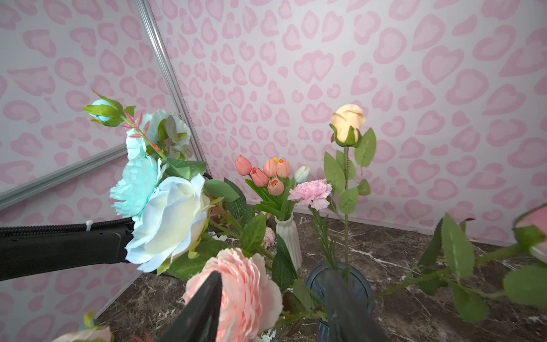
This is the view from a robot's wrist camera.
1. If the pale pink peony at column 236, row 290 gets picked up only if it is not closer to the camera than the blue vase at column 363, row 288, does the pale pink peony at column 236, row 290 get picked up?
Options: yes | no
no
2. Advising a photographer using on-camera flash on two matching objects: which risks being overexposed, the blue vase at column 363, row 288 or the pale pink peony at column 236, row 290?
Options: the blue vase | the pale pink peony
the pale pink peony
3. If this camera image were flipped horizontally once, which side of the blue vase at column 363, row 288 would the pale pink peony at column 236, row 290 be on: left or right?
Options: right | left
right
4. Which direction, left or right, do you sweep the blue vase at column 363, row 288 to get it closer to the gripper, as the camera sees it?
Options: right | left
left
